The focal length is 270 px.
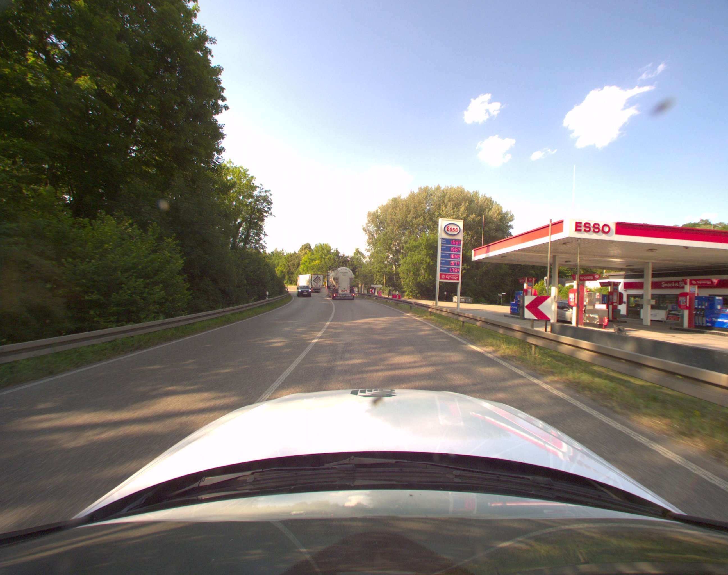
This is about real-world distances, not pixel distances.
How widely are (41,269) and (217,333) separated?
5.08m

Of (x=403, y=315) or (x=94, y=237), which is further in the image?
(x=403, y=315)

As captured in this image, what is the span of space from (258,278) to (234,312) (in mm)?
8793

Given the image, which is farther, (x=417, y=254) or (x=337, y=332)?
(x=417, y=254)

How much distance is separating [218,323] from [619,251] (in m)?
23.1

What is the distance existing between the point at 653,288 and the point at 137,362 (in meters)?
33.5

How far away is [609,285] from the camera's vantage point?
2205 cm

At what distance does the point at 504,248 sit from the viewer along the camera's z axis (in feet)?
61.3

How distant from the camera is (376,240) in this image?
79996 mm

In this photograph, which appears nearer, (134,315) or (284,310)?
(134,315)

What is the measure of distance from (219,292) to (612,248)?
23.4m

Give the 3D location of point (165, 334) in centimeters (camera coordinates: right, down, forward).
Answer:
(-626, 147, 839)

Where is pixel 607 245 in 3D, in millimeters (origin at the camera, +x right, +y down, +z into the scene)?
(13592, -2282, 15534)

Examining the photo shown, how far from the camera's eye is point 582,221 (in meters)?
13.4

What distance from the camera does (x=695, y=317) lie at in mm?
16390

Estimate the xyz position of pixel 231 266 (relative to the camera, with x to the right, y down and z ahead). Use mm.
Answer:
(-8243, -1151, 16354)

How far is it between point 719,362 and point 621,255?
16484mm

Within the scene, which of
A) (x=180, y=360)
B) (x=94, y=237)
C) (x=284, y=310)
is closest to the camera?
(x=180, y=360)

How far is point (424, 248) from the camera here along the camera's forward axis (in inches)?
2339

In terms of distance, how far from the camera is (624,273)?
25.4m

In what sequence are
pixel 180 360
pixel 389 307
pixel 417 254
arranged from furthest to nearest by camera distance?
pixel 417 254 → pixel 389 307 → pixel 180 360

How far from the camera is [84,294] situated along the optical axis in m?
7.83

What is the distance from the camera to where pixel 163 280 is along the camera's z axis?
10158 millimetres
